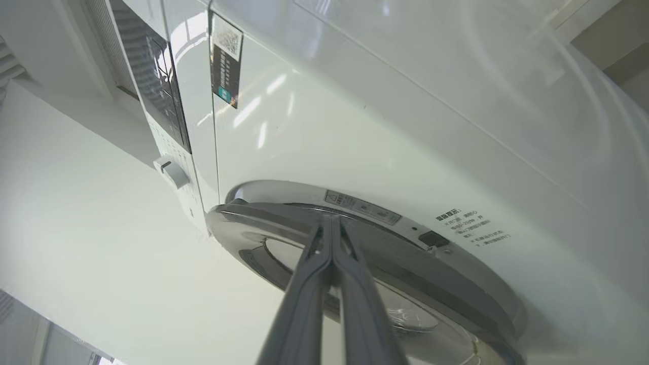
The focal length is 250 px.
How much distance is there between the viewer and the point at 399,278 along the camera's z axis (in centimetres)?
16.7

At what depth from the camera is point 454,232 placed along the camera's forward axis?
172mm

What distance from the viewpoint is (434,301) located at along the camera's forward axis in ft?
0.536

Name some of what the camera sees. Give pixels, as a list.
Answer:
- control panel (152,86)

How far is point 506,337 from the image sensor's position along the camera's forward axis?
0.170 metres
